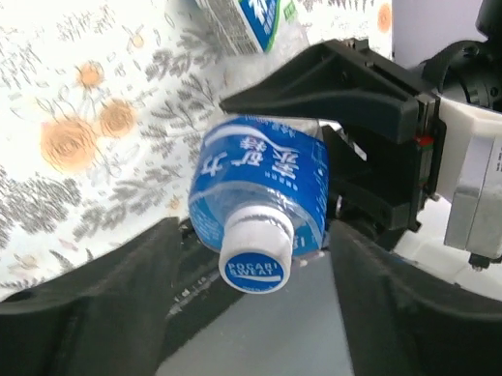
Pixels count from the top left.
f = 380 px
**Question:** Does the TCP fall short of the labelled bottle at <257, 201> after 4 centimeters along its heading?
A. No
B. Yes
**Answer:** A. No

**Question:** How far off is the white cap at <257, 242> from whoever took this picture?
A. 28 centimeters
B. 15 centimeters
C. 8 centimeters
D. 4 centimeters
**Answer:** B. 15 centimeters

